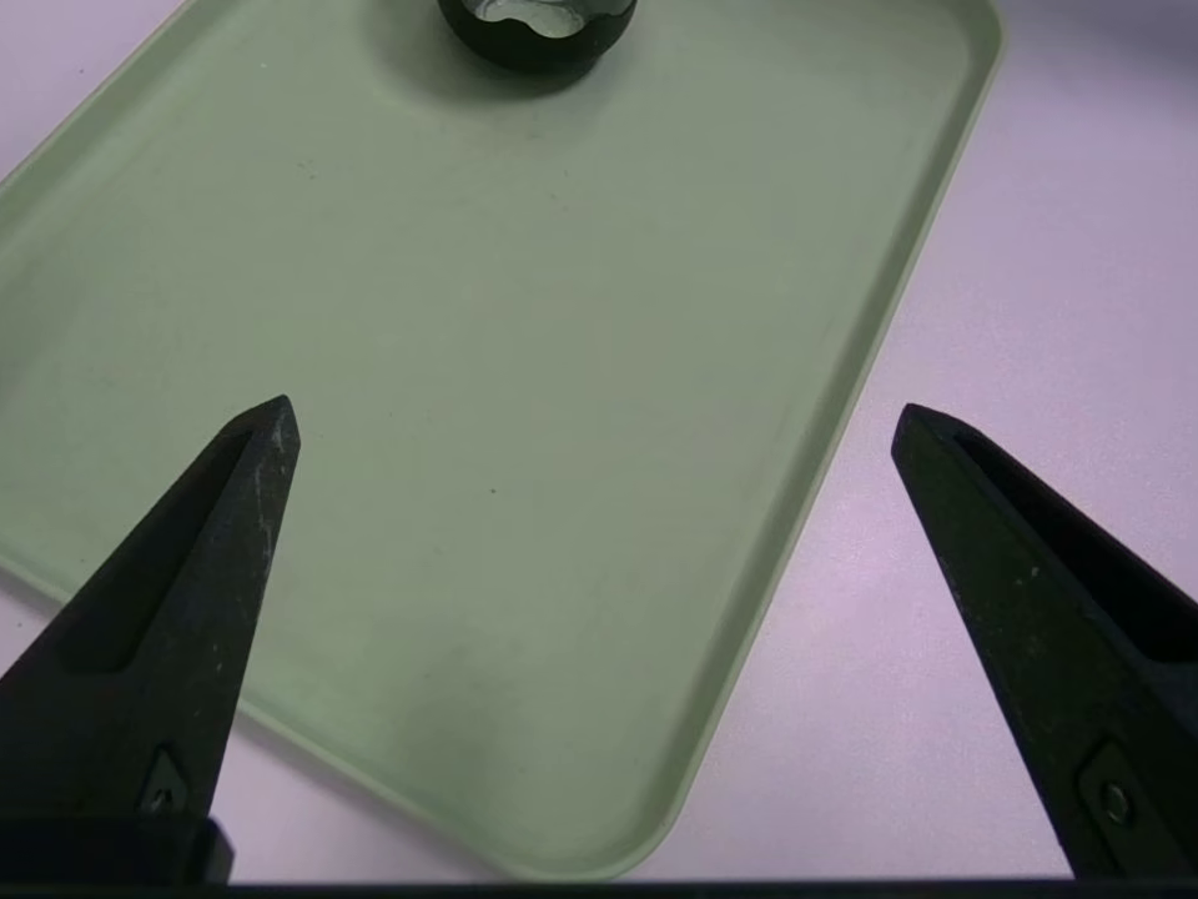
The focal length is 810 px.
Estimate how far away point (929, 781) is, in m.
0.23
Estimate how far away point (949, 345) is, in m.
0.28
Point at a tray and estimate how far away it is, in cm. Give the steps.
Location: (507, 375)
Opposite edges: (52, 135), (824, 469)
Size in the image = √((824 − 52)² + (469 − 135)²) = 841 px
Real size ≈ 27.2 cm
Depth = focal length × real size ÷ size in the image = 810 × 27.2 ÷ 841 = 26.2 cm
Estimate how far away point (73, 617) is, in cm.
7.9
